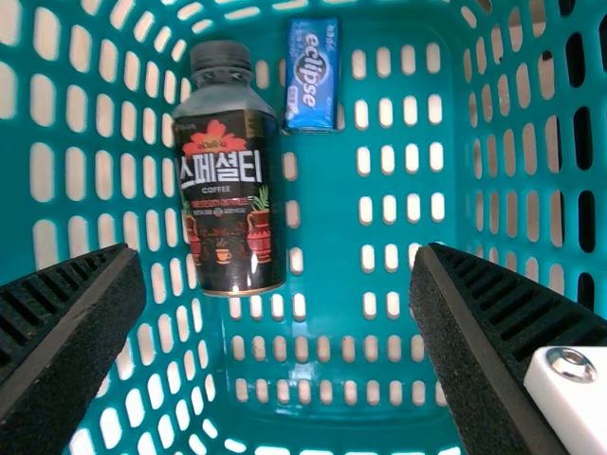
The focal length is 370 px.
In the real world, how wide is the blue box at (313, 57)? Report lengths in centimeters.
3.7 cm.
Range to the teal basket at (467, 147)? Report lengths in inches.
10.2 in.
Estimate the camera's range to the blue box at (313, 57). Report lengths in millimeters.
259 mm.
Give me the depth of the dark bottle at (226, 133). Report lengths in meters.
0.226 m.
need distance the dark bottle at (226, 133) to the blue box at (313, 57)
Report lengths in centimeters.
8.9 cm.
